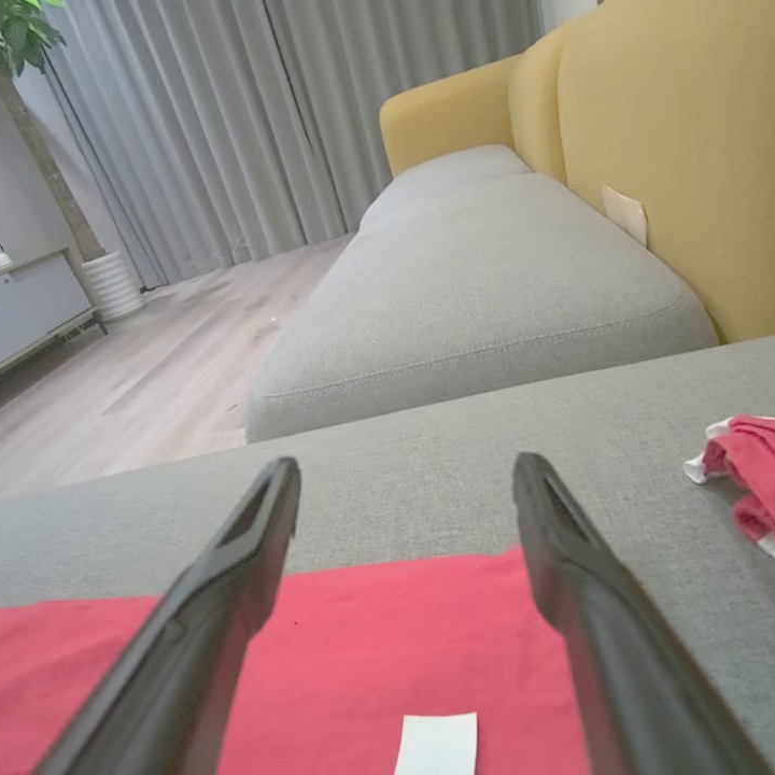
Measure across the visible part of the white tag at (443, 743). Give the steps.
True size ≈ 2.4 cm
Edge pixels: (400, 743), (475, 743)
Apparent size = 475 − 400 = 75 px
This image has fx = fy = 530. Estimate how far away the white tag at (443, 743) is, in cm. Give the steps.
Distance from the camera = focal length × true size / apparent size = 530 × 2.4 / 75 = 17.0 cm
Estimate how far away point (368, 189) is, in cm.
353.9
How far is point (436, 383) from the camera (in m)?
0.59
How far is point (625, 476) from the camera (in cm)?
27.1
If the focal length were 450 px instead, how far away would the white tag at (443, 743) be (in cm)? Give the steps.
Distance from the camera = focal length × true size / apparent size = 450 × 2.4 / 75 = 14.4 cm
